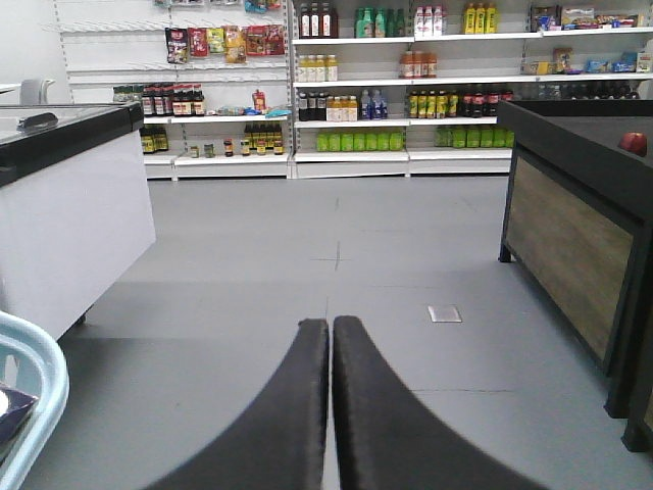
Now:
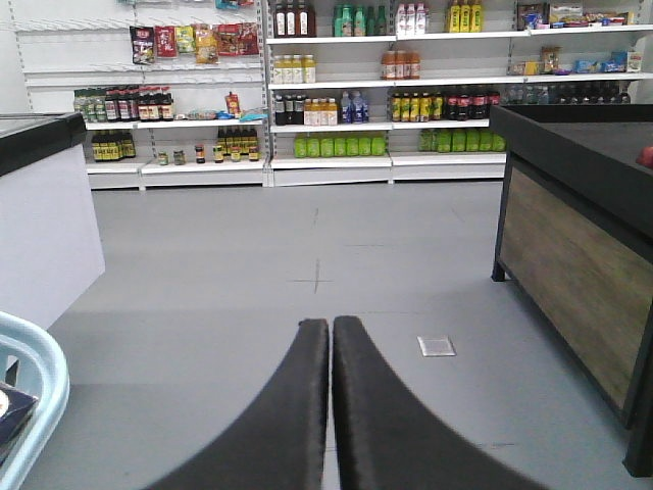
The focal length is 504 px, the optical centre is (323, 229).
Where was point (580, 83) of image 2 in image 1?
[590, 82]
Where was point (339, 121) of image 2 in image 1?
[359, 118]
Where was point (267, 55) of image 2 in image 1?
[292, 55]
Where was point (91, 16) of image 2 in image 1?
[130, 18]
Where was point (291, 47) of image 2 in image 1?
[315, 47]
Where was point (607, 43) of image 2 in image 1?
[618, 44]
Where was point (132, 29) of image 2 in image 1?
[167, 30]
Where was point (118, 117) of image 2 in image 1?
[154, 113]
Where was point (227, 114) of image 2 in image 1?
[254, 111]
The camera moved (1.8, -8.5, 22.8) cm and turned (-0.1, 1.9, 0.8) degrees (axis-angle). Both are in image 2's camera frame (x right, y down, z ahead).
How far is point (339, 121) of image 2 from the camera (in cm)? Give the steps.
In image 1: (359, 118)
Lens distortion: small
With the camera's turn undone = (359, 118) rotated by (0.1, -1.9, -0.8) degrees = (341, 117)
Shift in y = 117 − 121 = -4 px, too small to triangulate
Estimated depth ≈ 382.3 cm
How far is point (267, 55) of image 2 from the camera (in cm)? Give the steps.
In image 1: (292, 55)
Lens distortion: small
With the camera's turn undone = (292, 55) rotated by (0.1, -1.9, -0.8) degrees = (273, 54)
Shift in x = 273 − 267 = 6 px, too small to triangulate
Estimated depth ≈ 384.9 cm
